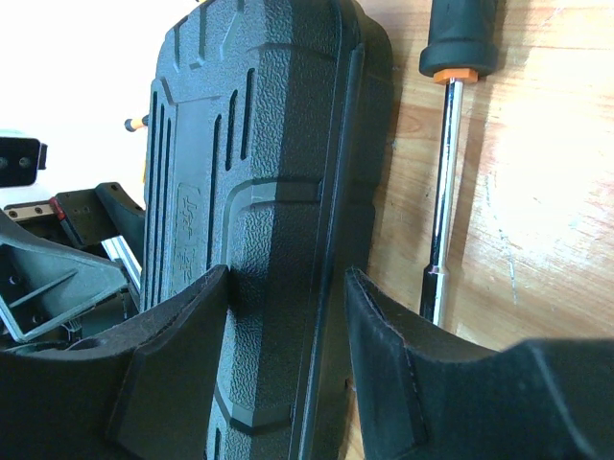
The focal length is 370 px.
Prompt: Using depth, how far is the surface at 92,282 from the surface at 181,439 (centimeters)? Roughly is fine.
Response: 18 cm

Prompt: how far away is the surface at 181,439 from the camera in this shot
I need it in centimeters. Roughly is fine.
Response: 9 cm

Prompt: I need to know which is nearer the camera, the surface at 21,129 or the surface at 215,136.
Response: the surface at 215,136

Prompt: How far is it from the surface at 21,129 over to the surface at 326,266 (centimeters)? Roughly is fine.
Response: 68 cm

